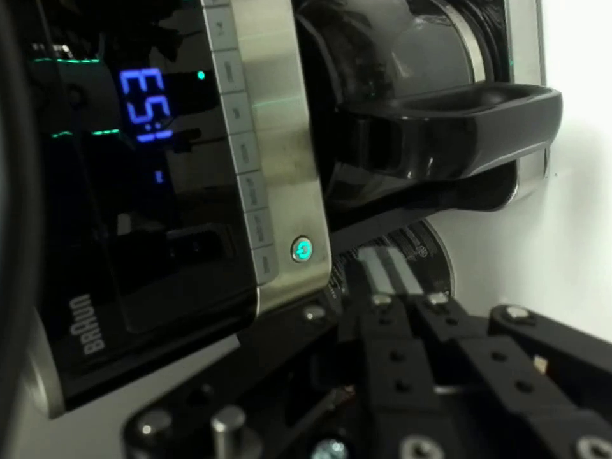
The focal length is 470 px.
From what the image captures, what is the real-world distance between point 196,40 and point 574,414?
172 millimetres

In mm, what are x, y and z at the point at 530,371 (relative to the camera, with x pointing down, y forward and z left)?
(29, 95, -45)

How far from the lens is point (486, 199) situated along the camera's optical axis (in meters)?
0.361

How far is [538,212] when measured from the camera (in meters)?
0.387

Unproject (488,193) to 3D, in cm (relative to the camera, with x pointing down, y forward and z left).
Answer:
(-2.7, 35.8, -13.9)

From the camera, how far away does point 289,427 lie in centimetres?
11.1

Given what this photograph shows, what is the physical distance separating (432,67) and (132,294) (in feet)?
0.724

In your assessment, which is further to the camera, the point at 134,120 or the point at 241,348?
the point at 134,120

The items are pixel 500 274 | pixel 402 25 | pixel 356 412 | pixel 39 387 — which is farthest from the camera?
pixel 500 274

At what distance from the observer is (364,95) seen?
262mm

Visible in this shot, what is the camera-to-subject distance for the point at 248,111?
0.197 meters

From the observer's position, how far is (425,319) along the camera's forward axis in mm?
124

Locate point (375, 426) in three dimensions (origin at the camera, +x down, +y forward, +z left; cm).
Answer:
(3.4, 8.2, -1.2)

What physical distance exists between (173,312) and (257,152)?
7.5 cm

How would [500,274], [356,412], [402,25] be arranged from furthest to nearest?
[500,274], [402,25], [356,412]

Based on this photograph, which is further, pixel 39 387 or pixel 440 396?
pixel 39 387

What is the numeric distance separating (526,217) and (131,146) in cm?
33.6

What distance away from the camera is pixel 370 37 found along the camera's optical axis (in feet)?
0.882

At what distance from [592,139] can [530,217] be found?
77mm

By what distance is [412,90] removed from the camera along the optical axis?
28.0cm

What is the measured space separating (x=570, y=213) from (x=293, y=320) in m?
0.330

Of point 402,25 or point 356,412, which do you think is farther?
point 402,25

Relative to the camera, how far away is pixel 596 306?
377 mm
